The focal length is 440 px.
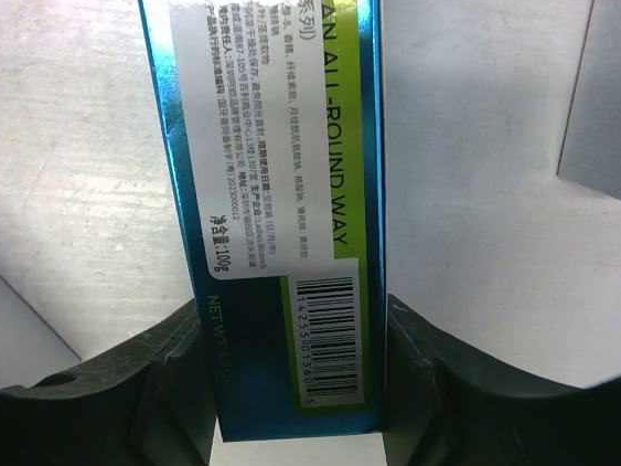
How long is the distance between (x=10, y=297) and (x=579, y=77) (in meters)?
0.19

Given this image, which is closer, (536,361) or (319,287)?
(319,287)

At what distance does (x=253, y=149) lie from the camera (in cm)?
9.3

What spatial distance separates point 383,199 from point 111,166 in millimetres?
87

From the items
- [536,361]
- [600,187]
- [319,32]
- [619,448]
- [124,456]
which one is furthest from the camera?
[536,361]

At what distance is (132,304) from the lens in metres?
0.15

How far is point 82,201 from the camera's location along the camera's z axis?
137mm

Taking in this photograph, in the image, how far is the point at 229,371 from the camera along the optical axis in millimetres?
111

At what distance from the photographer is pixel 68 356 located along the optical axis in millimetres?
153

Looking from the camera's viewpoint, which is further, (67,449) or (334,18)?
(334,18)

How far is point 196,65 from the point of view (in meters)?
0.09

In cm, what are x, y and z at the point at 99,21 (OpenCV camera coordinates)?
(-5.9, -6.0, 12.1)

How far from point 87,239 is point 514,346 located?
0.16 metres

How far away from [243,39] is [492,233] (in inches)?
4.06

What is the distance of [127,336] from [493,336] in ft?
0.44

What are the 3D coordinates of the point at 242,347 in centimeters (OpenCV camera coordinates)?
(-1.7, 2.9, 10.9)

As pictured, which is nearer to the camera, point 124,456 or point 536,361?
point 124,456

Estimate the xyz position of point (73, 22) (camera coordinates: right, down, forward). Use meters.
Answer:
(-0.067, -0.059, 0.120)

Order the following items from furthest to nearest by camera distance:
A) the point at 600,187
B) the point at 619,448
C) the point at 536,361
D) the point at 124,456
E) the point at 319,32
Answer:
the point at 536,361 > the point at 600,187 > the point at 319,32 > the point at 124,456 > the point at 619,448

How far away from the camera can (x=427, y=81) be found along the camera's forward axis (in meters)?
0.13

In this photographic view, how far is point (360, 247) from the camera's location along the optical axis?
0.10m

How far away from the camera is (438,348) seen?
0.09 meters

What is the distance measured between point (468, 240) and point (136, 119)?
0.11 metres
